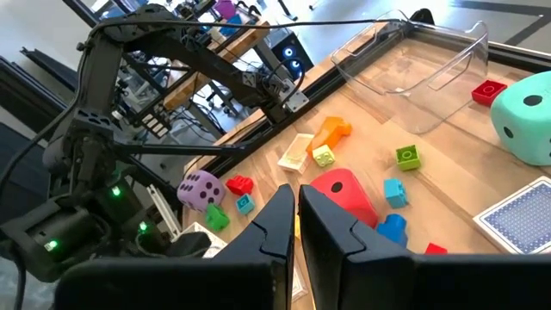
If someone named the wrong side of the light blue block near (394, 189) for the playing card near (513, 222) from the camera's view, which side would a correction say: left or right?
Answer:
right
Suppose a robot labels objects in order along a horizontal pass, and the playing card near (513, 222) gets an earlier label than the light blue block near (394, 189). Did it start at the right or left?
Answer:
right
